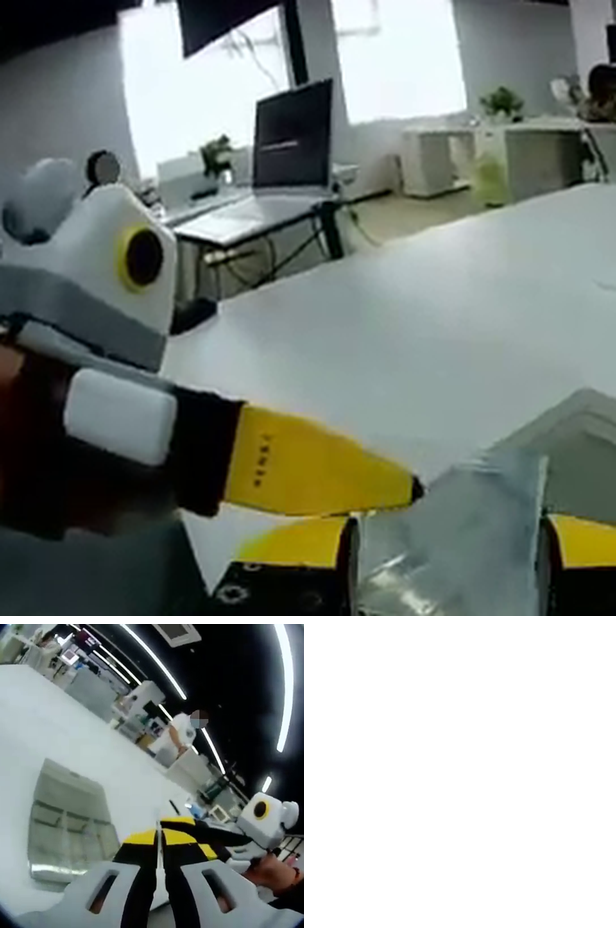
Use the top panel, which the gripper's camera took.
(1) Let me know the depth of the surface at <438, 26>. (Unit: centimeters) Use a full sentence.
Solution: Seen from the camera, the surface at <438, 26> lies at a depth of 472.3 centimeters.
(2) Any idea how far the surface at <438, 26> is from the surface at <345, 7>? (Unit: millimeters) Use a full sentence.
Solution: The real-world distance between the surface at <438, 26> and the surface at <345, 7> is approximately 1162 millimeters.
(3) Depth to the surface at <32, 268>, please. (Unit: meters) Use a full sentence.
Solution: The distance between the lens and the surface at <32, 268> is 0.147 meters.
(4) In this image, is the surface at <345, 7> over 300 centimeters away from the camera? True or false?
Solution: True
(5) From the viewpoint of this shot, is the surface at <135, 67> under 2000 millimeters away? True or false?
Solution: False
